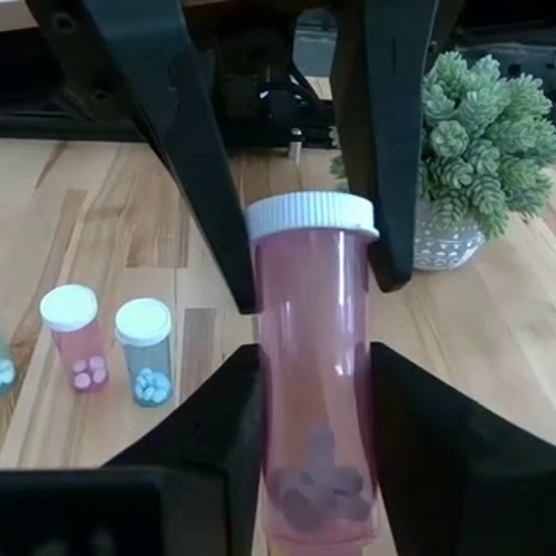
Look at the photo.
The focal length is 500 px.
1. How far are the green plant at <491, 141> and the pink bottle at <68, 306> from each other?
25.9 cm
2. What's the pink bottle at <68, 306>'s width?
2.2 cm
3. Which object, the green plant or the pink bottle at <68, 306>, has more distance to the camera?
The green plant
